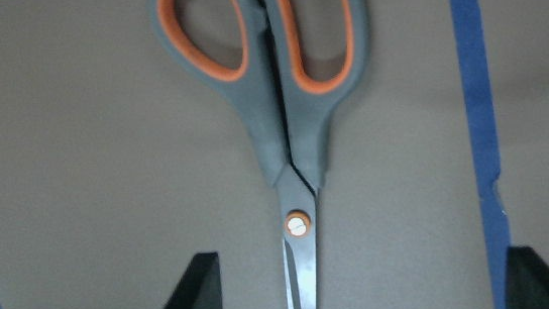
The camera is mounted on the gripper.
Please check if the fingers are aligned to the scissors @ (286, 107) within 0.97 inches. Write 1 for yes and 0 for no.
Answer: 0
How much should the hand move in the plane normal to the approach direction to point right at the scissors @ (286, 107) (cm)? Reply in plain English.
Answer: The alignment correction needed for the scissors @ (286, 107) in the end effector's frame is 2.7 centimetres to the left and 4.9 centimetres up.
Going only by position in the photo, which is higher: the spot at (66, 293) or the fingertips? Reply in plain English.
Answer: In the photo, the fingertips appear higher than the spot at (66, 293).
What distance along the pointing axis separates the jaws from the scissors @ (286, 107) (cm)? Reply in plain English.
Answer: Counting only the direction the gripper points, the scissors @ (286, 107) is ahead of the jaw tips by 2.0 centimetres.
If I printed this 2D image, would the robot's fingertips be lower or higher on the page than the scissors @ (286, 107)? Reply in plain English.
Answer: The robot's fingertips are lower in the 2D image.
